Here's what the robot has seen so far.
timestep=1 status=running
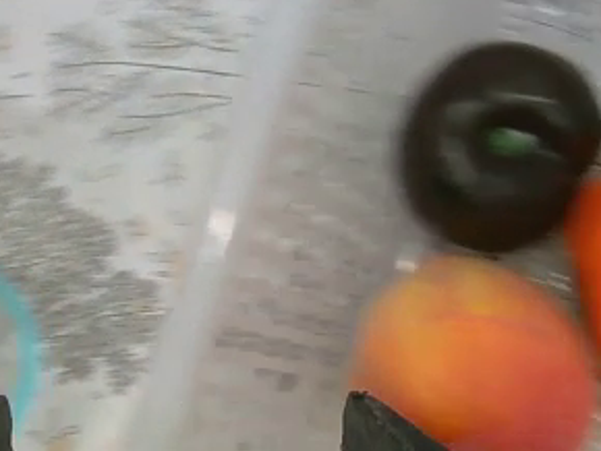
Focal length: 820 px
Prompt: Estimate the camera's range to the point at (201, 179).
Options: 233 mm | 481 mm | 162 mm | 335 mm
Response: 335 mm

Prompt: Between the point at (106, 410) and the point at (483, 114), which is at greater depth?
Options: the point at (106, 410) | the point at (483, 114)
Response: the point at (106, 410)

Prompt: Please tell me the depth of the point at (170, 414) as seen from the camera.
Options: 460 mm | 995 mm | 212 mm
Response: 212 mm

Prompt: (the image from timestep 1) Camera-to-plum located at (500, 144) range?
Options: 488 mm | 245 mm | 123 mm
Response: 245 mm

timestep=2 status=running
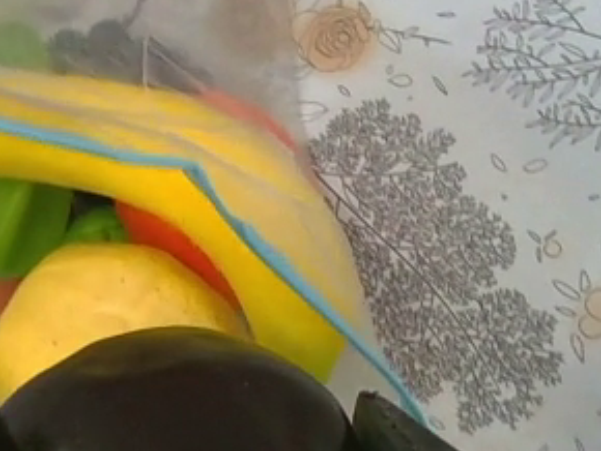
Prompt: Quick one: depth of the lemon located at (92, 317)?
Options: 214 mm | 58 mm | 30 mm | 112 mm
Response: 214 mm

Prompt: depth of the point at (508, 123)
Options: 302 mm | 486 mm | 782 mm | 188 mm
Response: 302 mm

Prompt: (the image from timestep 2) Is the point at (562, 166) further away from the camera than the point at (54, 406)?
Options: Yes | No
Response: Yes

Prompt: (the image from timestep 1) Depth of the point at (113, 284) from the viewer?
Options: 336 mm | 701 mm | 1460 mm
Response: 336 mm

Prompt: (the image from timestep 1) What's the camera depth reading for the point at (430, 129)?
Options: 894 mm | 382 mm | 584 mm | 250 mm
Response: 250 mm

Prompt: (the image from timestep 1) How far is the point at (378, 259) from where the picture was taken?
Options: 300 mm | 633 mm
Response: 300 mm

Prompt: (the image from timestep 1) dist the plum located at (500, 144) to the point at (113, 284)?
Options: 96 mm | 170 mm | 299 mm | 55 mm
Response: 170 mm

